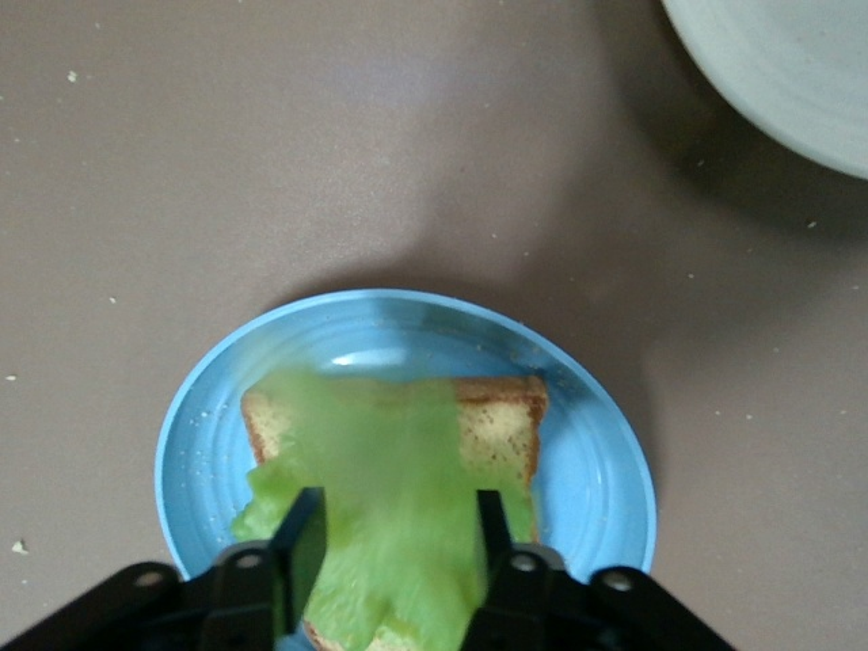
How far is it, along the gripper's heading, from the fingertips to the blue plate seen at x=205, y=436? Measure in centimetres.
5.4
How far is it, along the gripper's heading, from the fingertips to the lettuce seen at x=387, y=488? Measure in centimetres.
2.2
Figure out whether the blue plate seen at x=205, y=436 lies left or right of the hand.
left
